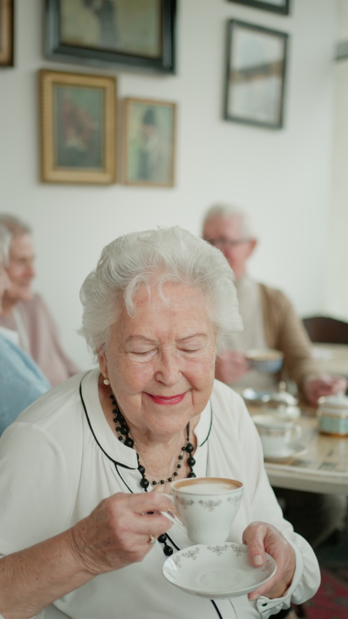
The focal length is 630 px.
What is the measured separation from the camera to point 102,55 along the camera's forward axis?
3.33 m

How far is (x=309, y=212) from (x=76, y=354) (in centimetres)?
211

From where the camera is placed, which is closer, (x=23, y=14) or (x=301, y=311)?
(x=23, y=14)

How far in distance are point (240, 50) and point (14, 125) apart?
167 centimetres

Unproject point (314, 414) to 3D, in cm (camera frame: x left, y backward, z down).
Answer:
(-50, -226, 38)

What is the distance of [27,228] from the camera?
9.67ft

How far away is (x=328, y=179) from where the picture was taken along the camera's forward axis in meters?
4.70

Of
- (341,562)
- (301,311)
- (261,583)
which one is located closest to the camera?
(261,583)

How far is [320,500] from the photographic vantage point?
234 centimetres

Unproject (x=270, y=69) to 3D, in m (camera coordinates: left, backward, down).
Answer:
(-0.65, -4.21, -1.61)

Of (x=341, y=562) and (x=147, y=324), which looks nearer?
(x=147, y=324)

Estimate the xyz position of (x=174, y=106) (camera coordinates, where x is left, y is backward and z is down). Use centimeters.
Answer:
(0, -372, -120)

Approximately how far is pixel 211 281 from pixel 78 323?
2.34m

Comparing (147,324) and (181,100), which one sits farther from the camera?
(181,100)

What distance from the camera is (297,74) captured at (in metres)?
4.39

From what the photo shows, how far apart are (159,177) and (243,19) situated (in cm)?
124

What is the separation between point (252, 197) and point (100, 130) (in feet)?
4.14

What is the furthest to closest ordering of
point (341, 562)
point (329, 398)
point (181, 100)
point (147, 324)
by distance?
1. point (181, 100)
2. point (341, 562)
3. point (329, 398)
4. point (147, 324)

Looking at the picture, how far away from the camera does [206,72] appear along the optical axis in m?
3.89

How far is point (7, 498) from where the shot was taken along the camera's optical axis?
3.55ft

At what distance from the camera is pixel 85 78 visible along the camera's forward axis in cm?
331

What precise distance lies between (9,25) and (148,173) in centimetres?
108

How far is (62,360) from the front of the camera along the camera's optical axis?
125 inches
